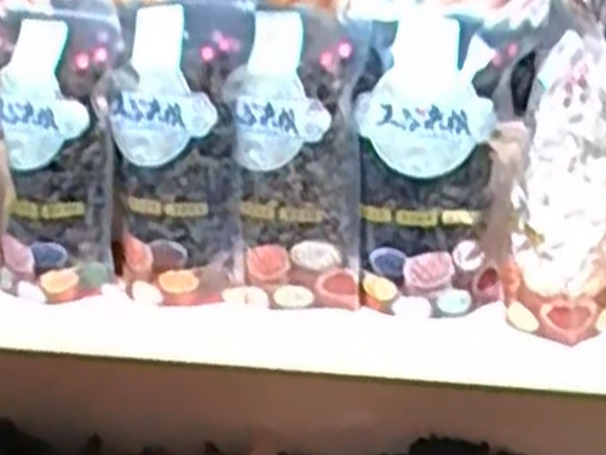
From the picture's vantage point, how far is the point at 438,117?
0.58m

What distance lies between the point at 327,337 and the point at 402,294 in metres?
0.05

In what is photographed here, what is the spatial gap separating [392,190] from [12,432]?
37.8 cm

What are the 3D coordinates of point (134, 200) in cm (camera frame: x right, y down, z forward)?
(-10.1, -1.6, 61.5)

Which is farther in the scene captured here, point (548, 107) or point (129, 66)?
point (129, 66)

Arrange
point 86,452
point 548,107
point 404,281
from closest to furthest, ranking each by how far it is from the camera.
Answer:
point 548,107 < point 404,281 < point 86,452

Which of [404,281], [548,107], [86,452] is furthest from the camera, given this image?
[86,452]

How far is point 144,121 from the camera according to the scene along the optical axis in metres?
0.60

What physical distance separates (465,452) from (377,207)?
24.3 centimetres

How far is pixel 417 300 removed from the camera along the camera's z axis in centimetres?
59.9

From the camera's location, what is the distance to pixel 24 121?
0.60 m

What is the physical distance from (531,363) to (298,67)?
0.686ft

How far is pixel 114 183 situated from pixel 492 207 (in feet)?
0.74

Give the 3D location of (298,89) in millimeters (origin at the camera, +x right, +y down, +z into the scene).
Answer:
(-2, -77, 576)

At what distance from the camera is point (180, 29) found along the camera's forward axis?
0.60 meters

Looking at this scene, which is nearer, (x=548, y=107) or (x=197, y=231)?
(x=548, y=107)

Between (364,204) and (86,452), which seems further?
(86,452)

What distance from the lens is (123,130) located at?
612 mm

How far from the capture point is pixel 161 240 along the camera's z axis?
61.1 centimetres

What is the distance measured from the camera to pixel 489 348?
582 mm

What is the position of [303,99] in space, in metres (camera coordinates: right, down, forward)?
(0.000, -0.072, 0.576)

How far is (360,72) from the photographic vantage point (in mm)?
565

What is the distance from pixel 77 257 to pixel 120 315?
0.04 meters
